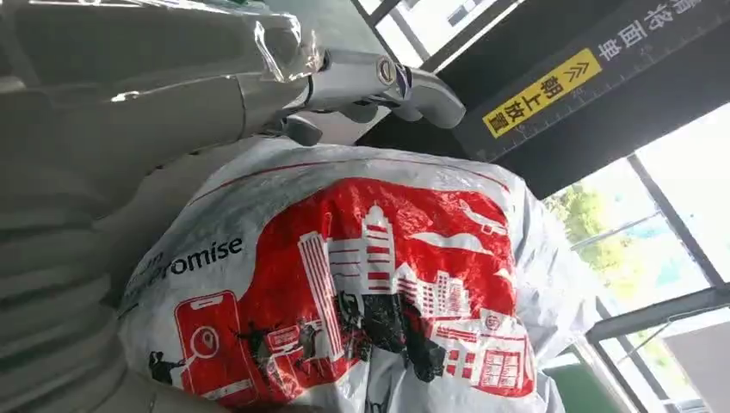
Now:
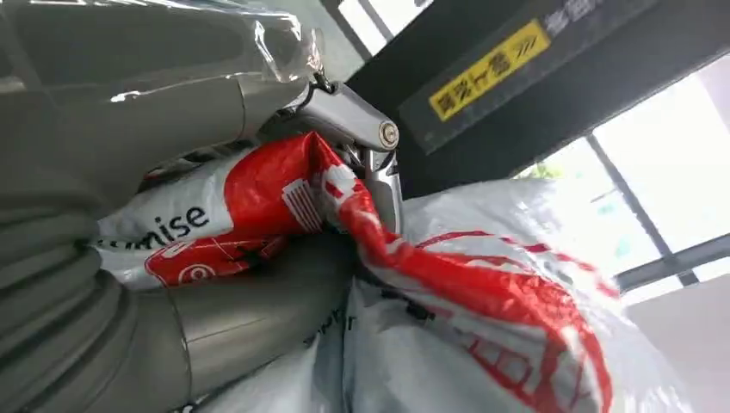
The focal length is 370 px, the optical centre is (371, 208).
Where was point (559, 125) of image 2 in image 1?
[609, 145]
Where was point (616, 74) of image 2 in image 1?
[667, 98]
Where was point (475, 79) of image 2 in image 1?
[528, 101]
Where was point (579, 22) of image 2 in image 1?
[630, 50]
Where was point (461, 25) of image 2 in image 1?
[516, 52]
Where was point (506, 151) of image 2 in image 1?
[556, 168]
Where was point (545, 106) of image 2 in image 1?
[595, 127]
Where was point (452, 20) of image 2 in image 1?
[507, 47]
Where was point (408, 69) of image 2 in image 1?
[464, 91]
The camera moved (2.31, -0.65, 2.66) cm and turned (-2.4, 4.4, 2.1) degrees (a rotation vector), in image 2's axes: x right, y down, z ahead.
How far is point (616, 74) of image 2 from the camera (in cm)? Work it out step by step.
In image 1: (667, 98)
Lens distortion: small
Corrected for the turn = (667, 98) rotated by (2.4, -4.4, -2.1) degrees = (622, 78)
Disparity in x = 622 − 616 = 6 px, too small to triangulate
Depth ≈ 25.7 cm
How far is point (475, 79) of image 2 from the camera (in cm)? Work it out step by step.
In image 1: (528, 101)
Lens distortion: small
Corrected for the turn = (528, 101) rotated by (2.4, -4.4, -2.1) degrees = (493, 82)
Disparity in x = 493 − 475 = 18 px
Pixels from centre = 493 − 371 = 122 px
Depth = (focal length × move right − pixels from centre × move ahead) / disparity = (370 × 2.31 − 122 × 2.66) / 18 = (854.7 − 324.52) / 18 = 530.18 / 18 = 29.5 cm
